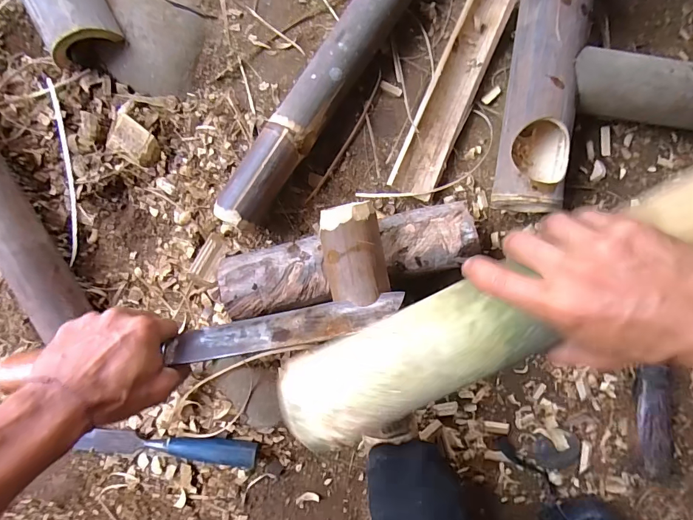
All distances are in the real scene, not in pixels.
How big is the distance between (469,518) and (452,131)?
0.462m

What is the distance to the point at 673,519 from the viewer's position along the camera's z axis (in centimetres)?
48.9

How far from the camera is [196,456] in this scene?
0.439 metres

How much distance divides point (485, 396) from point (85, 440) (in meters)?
0.460

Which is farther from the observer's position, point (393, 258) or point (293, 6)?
point (293, 6)

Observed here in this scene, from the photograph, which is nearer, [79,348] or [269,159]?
[79,348]

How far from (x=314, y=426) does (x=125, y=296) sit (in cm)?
29.3

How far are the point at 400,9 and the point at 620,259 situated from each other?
333mm

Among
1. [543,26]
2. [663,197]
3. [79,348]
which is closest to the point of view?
[663,197]

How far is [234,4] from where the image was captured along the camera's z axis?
44.4cm

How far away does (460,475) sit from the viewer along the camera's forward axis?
479mm

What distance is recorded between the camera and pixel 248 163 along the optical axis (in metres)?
0.400

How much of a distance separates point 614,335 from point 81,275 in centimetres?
50.8

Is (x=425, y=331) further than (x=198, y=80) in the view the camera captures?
No

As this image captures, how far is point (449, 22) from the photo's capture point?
447 millimetres

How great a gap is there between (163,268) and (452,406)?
0.379 meters

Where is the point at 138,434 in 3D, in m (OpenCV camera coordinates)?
(-0.240, 0.201, 0.454)

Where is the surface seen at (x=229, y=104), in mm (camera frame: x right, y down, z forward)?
(-131, -173, 440)

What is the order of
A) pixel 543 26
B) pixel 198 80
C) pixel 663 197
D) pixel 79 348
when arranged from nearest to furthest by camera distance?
pixel 663 197
pixel 79 348
pixel 543 26
pixel 198 80

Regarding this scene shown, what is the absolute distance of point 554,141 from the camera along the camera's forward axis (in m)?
0.427

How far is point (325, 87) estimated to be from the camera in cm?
39.7

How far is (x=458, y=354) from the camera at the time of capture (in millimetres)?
272

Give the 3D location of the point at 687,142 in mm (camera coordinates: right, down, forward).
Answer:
(397, -137, 460)
